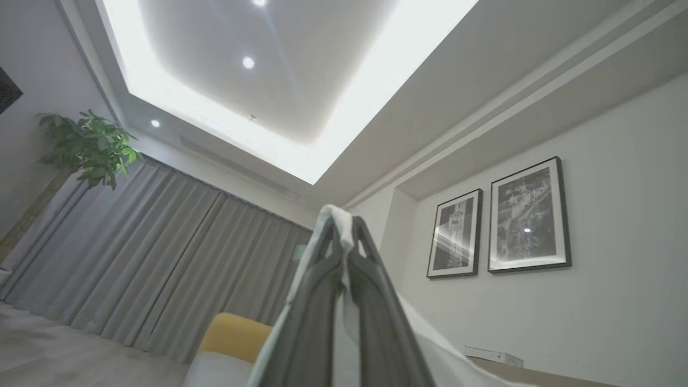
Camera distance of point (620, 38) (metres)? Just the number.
1.06

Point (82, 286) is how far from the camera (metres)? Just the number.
2.61

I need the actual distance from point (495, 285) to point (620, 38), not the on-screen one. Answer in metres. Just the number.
1.26

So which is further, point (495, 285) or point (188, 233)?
point (188, 233)

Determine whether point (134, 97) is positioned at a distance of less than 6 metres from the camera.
yes

